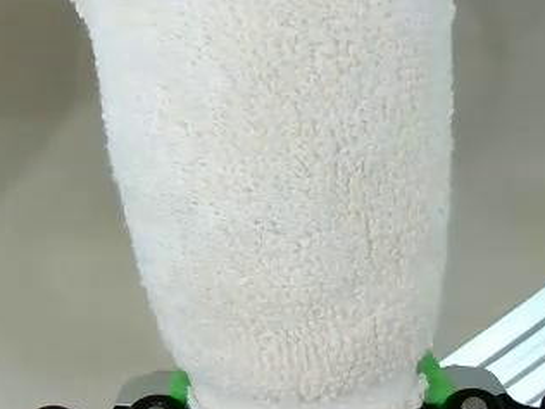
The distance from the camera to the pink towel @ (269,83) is 81 mm.
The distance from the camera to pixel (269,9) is 77 mm.
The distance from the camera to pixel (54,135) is 296 mm.
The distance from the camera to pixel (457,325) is 309 mm.
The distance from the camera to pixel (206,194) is 89 mm.
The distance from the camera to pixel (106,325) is 325 mm.
